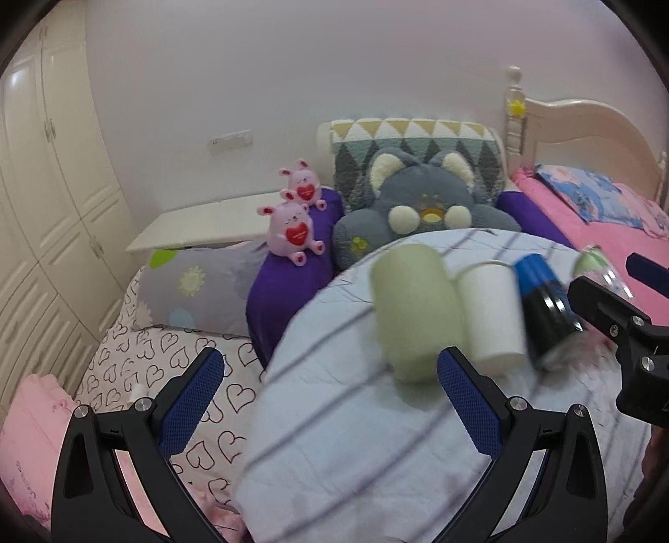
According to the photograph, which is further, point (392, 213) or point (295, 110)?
point (295, 110)

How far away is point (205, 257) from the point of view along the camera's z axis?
884mm

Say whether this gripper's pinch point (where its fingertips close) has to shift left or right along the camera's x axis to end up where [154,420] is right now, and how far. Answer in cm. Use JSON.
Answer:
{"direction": "left", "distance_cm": 5.4}

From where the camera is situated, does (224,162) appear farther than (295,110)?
Yes

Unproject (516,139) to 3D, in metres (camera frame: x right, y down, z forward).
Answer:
(0.825, -0.594, 0.792)

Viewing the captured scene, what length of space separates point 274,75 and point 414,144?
0.639m

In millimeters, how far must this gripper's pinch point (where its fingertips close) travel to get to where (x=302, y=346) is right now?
123

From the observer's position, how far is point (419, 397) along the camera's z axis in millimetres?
187

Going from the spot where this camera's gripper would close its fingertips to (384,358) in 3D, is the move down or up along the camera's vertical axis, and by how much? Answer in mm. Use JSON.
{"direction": "down", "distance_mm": 41}

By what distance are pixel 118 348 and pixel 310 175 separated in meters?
1.040

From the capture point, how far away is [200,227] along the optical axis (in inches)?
42.05

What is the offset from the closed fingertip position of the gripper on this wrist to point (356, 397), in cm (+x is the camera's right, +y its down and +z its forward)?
(2.3, 6.7, 6.5)

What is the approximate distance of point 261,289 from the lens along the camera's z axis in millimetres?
534

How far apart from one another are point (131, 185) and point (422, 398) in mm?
1818

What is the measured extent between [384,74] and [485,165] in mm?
529

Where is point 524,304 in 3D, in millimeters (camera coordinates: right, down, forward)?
(191, 29, 198)

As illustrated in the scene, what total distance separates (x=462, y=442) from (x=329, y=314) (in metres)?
0.182

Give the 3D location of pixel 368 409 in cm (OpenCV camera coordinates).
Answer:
(3.2, 10.9, 18.6)

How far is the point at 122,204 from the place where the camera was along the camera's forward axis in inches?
50.25

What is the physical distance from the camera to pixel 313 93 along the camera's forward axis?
2.833 feet

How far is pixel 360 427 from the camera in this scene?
0.175m

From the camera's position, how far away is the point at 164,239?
1.058 meters

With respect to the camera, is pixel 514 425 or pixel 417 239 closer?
pixel 514 425

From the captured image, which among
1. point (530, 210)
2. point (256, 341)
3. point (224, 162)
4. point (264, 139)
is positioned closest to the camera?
point (256, 341)

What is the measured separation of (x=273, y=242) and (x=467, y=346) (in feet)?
1.579

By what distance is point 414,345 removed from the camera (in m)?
0.168

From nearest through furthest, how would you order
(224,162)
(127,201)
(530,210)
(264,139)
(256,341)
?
(256,341), (530,210), (264,139), (224,162), (127,201)
